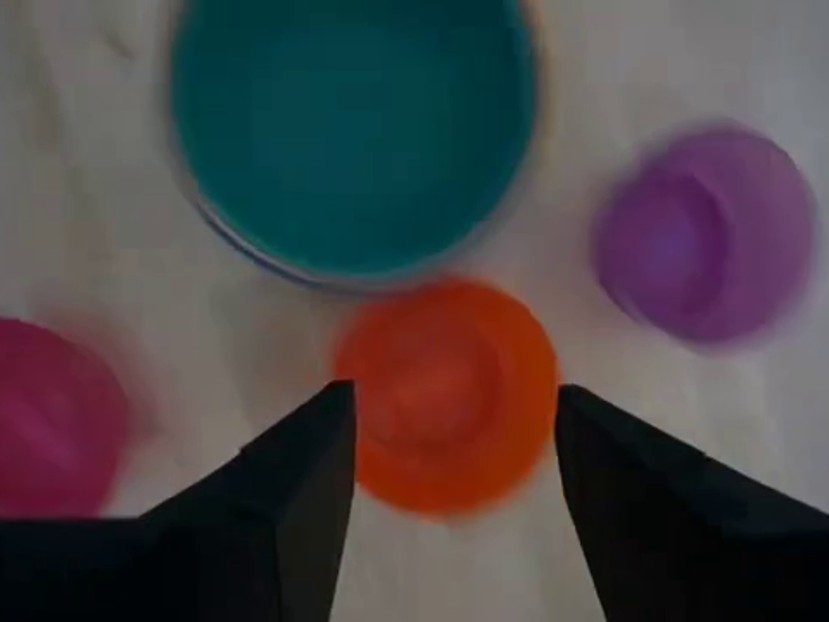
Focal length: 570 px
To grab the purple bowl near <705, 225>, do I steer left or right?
The purple bowl near <705, 225>? right.
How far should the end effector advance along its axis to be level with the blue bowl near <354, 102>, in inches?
6.8 inches in the pointing direction.
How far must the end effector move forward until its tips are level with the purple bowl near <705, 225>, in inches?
Roughly 9.4 inches ahead of the tips.
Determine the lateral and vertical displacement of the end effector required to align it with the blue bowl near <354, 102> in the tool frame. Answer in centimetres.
It's 2.8 centimetres to the left and 5.5 centimetres up.
